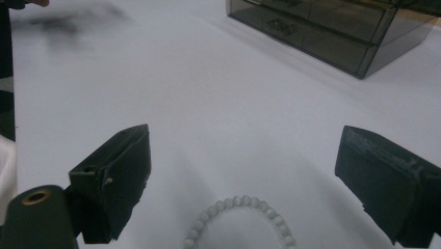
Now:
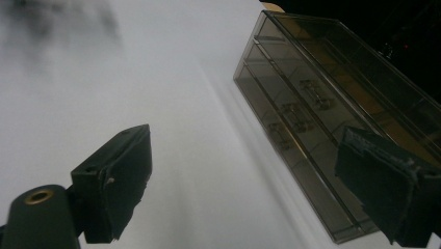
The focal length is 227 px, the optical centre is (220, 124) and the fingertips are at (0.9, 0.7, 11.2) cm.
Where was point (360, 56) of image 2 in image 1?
out of view
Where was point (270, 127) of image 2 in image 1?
[270, 23]
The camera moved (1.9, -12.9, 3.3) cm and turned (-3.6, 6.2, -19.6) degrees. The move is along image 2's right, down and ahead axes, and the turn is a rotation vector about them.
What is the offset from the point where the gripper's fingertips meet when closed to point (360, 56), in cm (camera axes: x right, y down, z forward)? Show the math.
Match in image 1: out of view, so can't triangulate
Estimated depth ≈ 28.6 cm
Right of the camera ≈ 17.9 cm
Down from the camera ≈ -8.7 cm
Offset = (right, down, depth) − fingertips = (17.9, -8.7, 28.6) − (0.9, 0.7, 11.2) = (17.0, -9.4, 17.4) cm
Would closing now pinch that exact spot? no
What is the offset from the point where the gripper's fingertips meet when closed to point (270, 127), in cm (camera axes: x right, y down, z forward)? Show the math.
Match in image 1: (270, 23)
Lens distortion: small
Corrected for the turn = (270, 23) rotated by (3.6, -6.2, 19.6) degrees = (279, 27)
Shift in y = 27 − 127 = -100 px
Pixels from centre = 27 − 124 = -97 px
Depth = (focal length × move down − pixels from centre × move ahead) / shift = (227 × (-12.9) − (-97) × 3.3) / (-100) = (-2928.3 − (-320.1)) / (-100) = -2608.2 / (-100) = 26.1 cm
Right of the camera ≈ 5.9 cm
Down from the camera ≈ 0.3 cm
Offset = (right, down, depth) − fingertips = (5.9, 0.3, 26.1) − (0.9, 0.7, 11.2) = (5.0, -0.4, 14.9) cm
Would closing now pinch that exact spot? no
